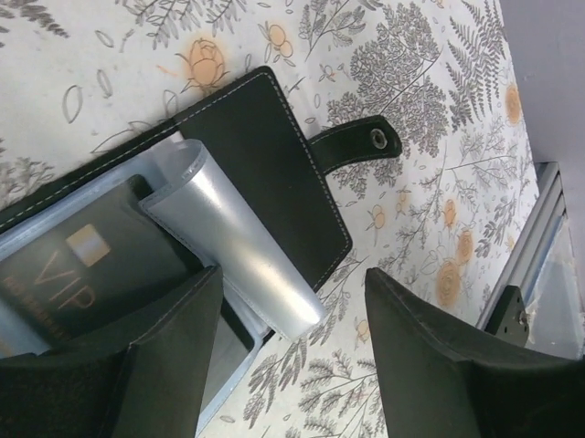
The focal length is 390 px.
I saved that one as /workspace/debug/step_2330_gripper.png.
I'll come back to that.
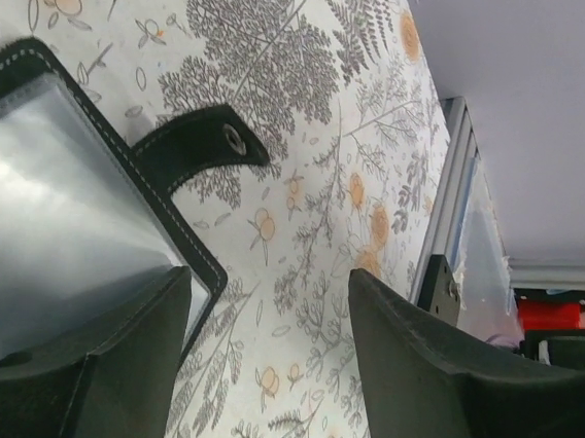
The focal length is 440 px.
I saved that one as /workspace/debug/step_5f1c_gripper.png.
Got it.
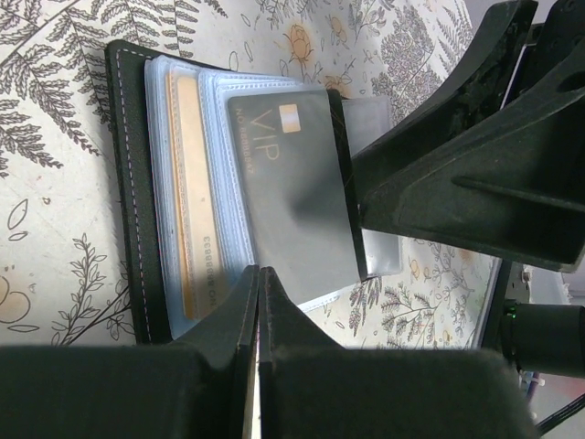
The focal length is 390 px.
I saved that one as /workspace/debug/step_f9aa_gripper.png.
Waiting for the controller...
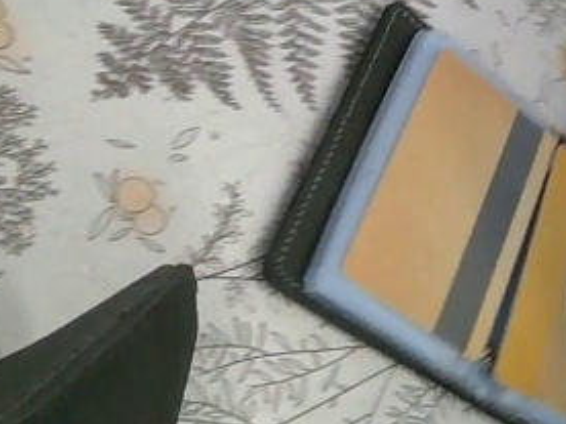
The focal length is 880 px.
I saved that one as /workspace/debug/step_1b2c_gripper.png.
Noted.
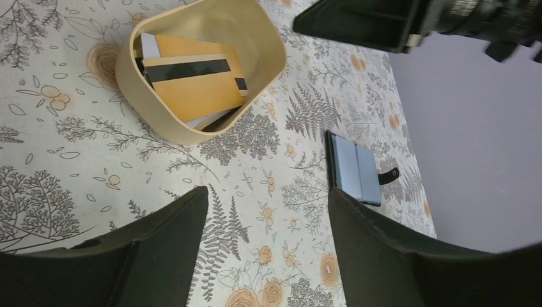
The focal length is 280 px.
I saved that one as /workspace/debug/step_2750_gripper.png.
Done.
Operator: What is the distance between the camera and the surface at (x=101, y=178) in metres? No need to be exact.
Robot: The z-distance from the camera to the surface at (x=101, y=178) is 0.19 m.
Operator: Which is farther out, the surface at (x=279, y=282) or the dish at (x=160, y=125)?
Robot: Given the surface at (x=279, y=282) and the dish at (x=160, y=125), the farther one from the lens is the surface at (x=279, y=282).
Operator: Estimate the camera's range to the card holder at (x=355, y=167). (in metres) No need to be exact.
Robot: Measured from the camera, the card holder at (x=355, y=167) is 0.44 m away.
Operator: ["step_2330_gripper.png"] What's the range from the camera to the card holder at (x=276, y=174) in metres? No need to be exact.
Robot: The distance between the lens and the card holder at (x=276, y=174) is 0.18 m.
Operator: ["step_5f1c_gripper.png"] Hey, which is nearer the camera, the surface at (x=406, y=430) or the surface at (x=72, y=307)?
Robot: Depth-wise, of the surface at (x=406, y=430) and the surface at (x=72, y=307), the nearer is the surface at (x=406, y=430).
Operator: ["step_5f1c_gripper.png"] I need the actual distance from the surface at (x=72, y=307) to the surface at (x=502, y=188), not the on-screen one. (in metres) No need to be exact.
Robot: The direct distance between the surface at (x=72, y=307) and the surface at (x=502, y=188) works out to 0.56 m.
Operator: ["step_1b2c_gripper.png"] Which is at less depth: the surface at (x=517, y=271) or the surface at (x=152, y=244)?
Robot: The nearer to the camera, of the surface at (x=517, y=271) and the surface at (x=152, y=244), is the surface at (x=152, y=244).
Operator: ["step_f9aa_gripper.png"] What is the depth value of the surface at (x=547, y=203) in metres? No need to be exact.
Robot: The surface at (x=547, y=203) sits 0.14 m from the camera.
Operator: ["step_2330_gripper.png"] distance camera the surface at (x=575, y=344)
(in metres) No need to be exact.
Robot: The distance from the camera to the surface at (x=575, y=344) comes out to 0.55 m.
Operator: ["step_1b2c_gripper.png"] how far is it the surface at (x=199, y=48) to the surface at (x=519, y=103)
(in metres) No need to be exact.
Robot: The Euclidean distance from the surface at (x=199, y=48) to the surface at (x=519, y=103) measures 0.11 m.
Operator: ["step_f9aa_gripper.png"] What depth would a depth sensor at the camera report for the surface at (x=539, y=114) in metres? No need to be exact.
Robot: The depth of the surface at (x=539, y=114) is 0.13 m.
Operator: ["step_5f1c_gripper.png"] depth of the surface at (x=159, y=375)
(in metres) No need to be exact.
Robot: Measured from the camera, the surface at (x=159, y=375) is 0.11 m away.
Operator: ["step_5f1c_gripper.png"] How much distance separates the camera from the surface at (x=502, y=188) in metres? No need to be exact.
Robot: The camera is separated from the surface at (x=502, y=188) by 0.57 m.
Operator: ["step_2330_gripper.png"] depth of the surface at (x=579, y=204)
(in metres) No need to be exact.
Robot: Relative to the camera, the surface at (x=579, y=204) sits at a depth of 0.51 m.
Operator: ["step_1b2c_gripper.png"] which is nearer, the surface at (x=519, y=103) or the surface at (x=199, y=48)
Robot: When the surface at (x=519, y=103) and the surface at (x=199, y=48) are compared by distance to the camera, the closer is the surface at (x=199, y=48).
